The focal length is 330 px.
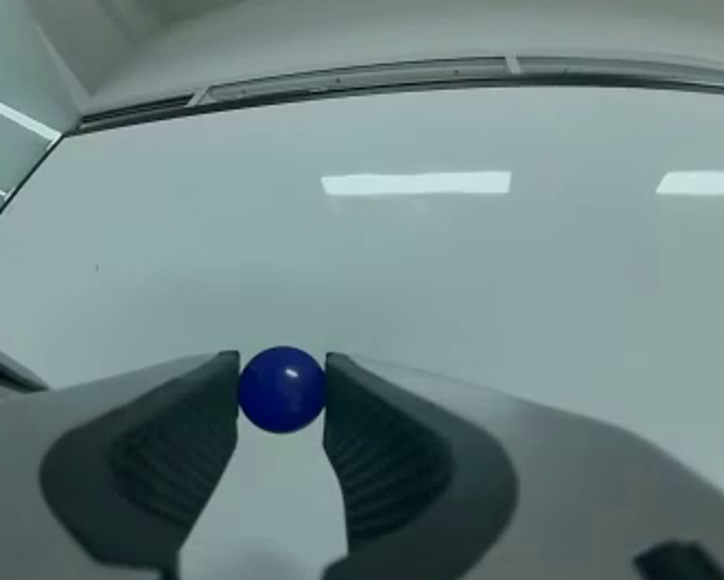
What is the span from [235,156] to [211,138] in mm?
61

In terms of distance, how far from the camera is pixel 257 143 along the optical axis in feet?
1.019

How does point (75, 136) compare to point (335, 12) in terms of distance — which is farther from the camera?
point (335, 12)

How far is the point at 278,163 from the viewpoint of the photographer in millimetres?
291

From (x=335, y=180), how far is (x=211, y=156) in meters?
0.159

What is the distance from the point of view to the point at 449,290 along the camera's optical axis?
21.7 cm

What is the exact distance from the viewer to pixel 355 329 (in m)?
0.216

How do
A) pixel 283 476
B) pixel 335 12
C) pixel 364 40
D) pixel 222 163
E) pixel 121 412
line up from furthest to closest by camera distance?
pixel 335 12
pixel 364 40
pixel 222 163
pixel 283 476
pixel 121 412

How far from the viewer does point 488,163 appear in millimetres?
253

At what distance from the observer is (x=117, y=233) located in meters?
0.288

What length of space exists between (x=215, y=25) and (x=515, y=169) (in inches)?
80.67

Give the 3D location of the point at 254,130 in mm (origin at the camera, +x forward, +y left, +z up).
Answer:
(321, 115, 175)

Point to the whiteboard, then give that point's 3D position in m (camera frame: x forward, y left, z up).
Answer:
(519, 270), at (0.215, -0.101, 0.009)

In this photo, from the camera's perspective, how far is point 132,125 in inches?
15.42

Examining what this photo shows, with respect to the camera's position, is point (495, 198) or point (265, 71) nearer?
point (495, 198)

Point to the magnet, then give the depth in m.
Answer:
(281, 390), 0.107 m

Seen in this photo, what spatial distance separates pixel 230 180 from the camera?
11.51 inches

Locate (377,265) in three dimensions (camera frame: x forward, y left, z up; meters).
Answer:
(0.231, -0.011, 0.016)

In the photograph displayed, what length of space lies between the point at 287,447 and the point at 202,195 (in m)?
0.238
